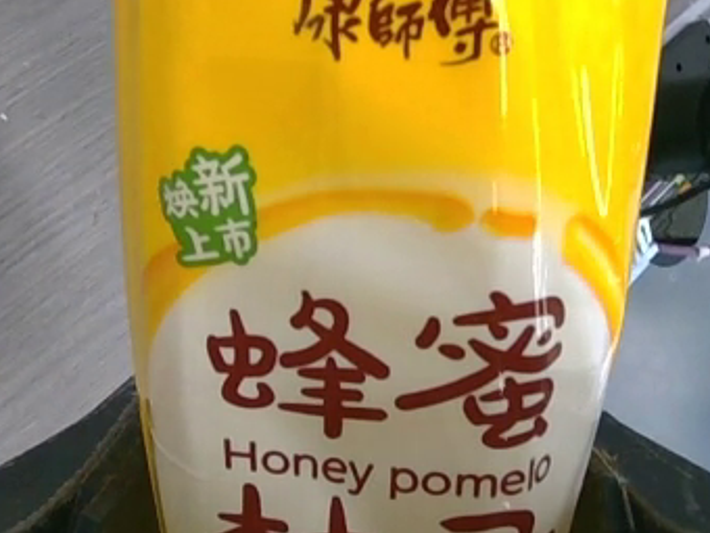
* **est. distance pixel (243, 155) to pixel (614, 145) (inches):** 1.3
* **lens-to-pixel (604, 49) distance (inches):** 2.7
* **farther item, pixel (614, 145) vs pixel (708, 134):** pixel (708, 134)
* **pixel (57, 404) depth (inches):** 14.4
